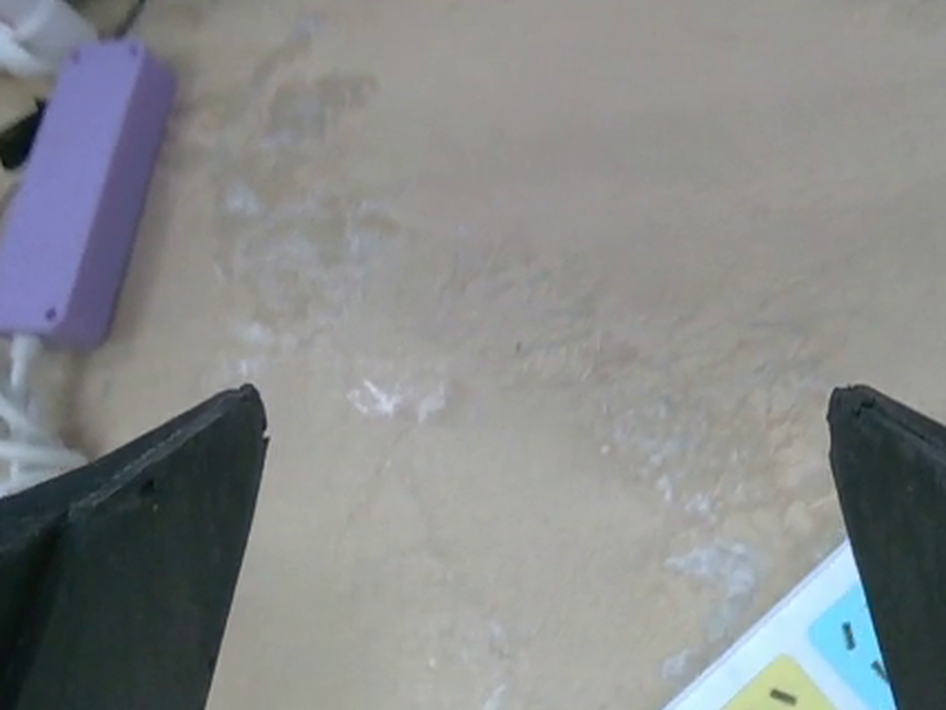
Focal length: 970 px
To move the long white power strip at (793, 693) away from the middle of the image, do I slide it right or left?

Right.

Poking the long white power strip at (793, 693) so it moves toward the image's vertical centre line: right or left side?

Right.

